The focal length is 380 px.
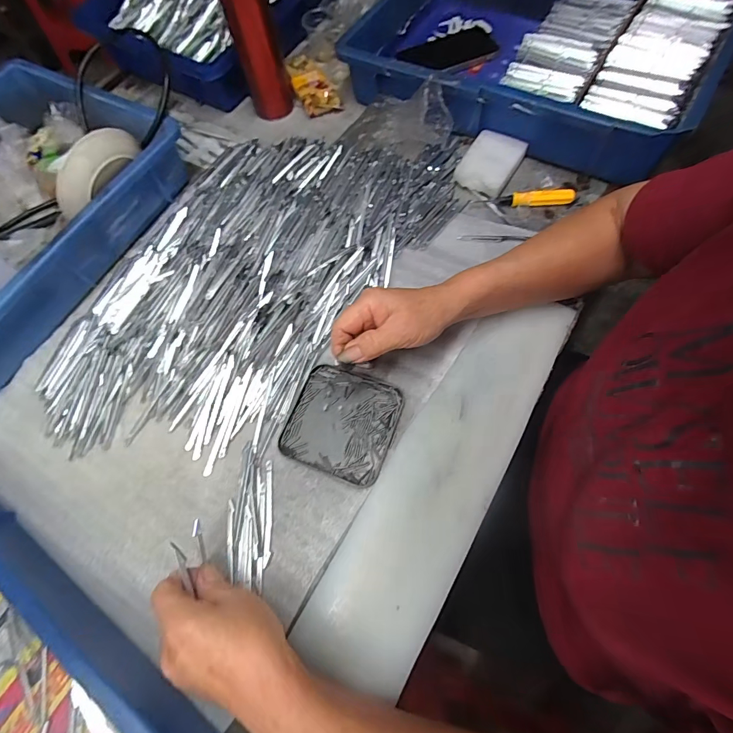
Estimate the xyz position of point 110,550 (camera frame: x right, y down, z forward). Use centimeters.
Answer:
(-22.6, 16.2, 34.0)

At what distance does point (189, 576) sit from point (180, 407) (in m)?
0.167

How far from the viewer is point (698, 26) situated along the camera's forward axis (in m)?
0.425

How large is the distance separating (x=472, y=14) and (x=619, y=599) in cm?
75.7

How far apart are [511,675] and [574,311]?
67.1 centimetres

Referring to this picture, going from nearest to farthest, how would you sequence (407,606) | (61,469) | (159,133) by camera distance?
(407,606) < (61,469) < (159,133)

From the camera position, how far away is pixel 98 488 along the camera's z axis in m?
0.372

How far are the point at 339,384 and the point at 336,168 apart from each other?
0.901 feet

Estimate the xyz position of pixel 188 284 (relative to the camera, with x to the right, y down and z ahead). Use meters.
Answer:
(-0.189, -0.087, 0.409)

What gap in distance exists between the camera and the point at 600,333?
1.786 feet

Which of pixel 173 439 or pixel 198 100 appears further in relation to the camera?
pixel 198 100

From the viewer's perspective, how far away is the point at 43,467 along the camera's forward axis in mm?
381

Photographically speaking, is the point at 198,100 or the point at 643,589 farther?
the point at 198,100

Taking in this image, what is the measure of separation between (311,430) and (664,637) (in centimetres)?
28.5

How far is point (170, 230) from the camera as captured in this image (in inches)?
18.62

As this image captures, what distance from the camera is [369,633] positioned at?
0.976ft

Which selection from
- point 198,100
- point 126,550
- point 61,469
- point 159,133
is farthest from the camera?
point 198,100

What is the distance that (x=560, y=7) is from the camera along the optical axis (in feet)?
1.624

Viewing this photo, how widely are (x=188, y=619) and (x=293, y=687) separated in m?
0.078

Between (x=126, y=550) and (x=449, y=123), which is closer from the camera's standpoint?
(x=126, y=550)

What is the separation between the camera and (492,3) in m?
0.580

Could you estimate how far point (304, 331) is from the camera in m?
0.412

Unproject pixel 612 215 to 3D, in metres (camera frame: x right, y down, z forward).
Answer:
(0.205, -0.126, 0.321)
